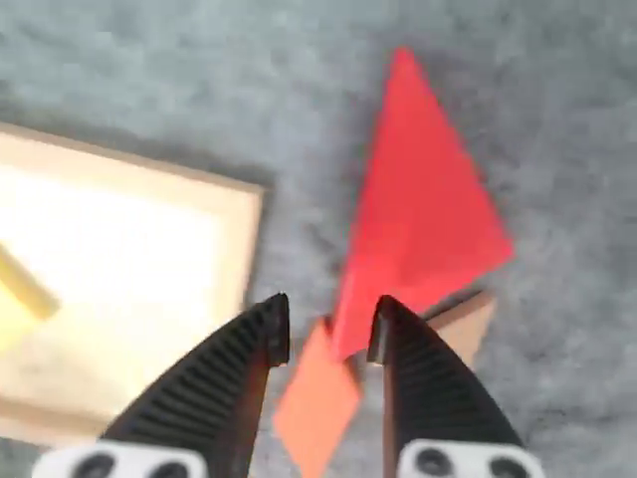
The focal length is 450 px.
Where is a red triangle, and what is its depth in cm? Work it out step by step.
Position in the image: (430, 234)
Opposite edges: (361, 200), (504, 233)
Size in the image = √((504 - 361)² + (233 - 200)²) = 147 px
Actual size ≈ 4.4 cm
Depth = focal length · actual size / size in the image = 450 · 4.4 / 147 = 13.5 cm
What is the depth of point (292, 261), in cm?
14.5
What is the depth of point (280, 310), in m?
0.114
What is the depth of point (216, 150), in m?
0.131
